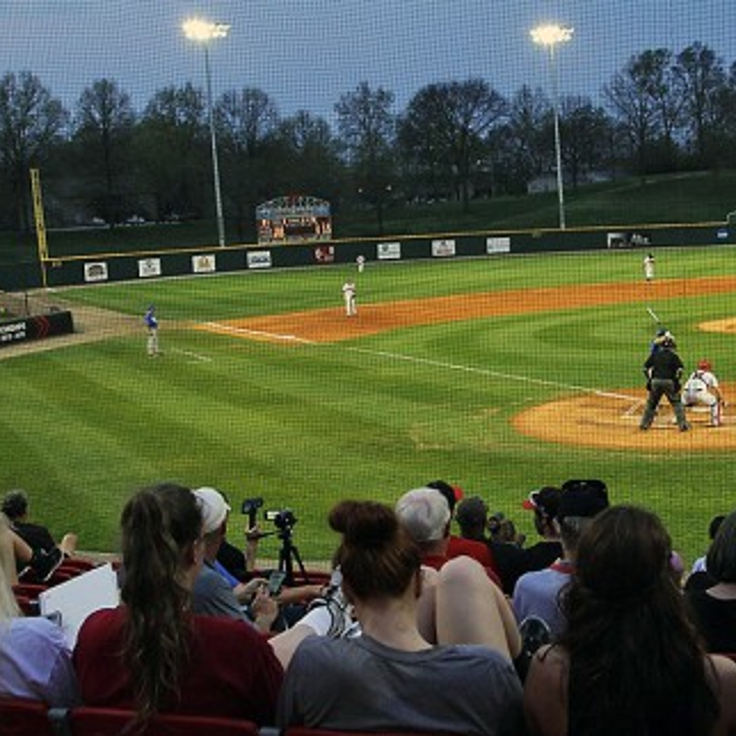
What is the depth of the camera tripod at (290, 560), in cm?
644.5
